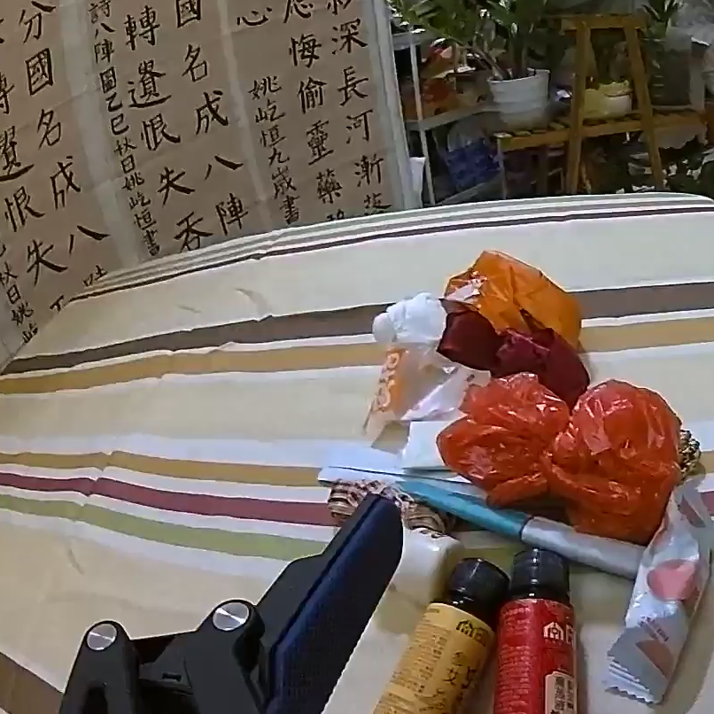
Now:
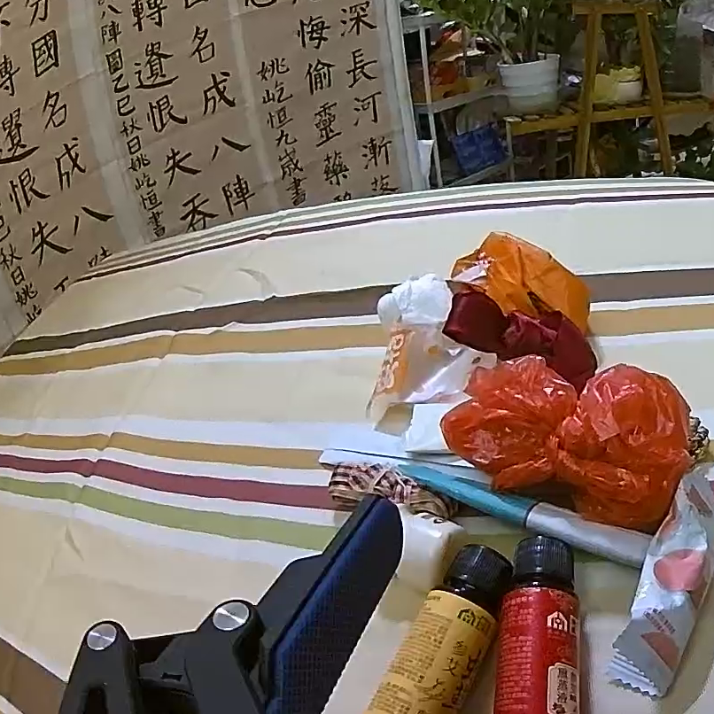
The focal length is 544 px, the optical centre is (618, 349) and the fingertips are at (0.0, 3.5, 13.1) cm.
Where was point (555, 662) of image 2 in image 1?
[553, 670]
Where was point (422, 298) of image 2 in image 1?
[417, 318]
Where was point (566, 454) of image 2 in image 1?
[559, 469]
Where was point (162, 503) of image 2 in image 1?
[164, 521]
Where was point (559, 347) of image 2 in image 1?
[551, 364]
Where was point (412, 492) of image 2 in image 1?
[410, 507]
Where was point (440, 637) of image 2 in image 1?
[439, 648]
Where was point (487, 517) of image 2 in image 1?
[484, 531]
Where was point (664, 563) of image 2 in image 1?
[657, 573]
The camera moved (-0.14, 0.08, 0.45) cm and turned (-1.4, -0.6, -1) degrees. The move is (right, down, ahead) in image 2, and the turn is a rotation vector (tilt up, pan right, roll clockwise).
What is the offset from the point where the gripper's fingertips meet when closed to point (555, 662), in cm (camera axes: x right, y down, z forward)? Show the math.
Match in image 1: (553, 670)
Lens distortion: too large to triangulate
Depth by eye ~ 12.7 cm
Right of the camera ~ -1.7 cm
Down from the camera ~ 8.3 cm
From the fingertips = (right, down, depth) - fingertips = (-1.7, 8.3, 12.7) - (0.0, 3.5, 13.1) = (-1.7, 4.8, -0.4) cm
Between the fingers? no
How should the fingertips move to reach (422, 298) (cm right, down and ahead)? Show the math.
Match in image 1: (417, 318)
Lens distortion: small
Without the rotation = (417, 318) rotated by (1.4, 0.6, 1) degrees = (424, 301)
Parallax in y = 301 - 298 = 3 px, too small to triangulate
Depth by eye ~ 25.5 cm
Right of the camera ~ -9.7 cm
Down from the camera ~ -2.5 cm
From the fingertips = (right, down, depth) - fingertips = (-9.7, -2.5, 25.5) - (0.0, 3.5, 13.1) = (-9.7, -6.0, 12.4) cm
Between the fingers? no
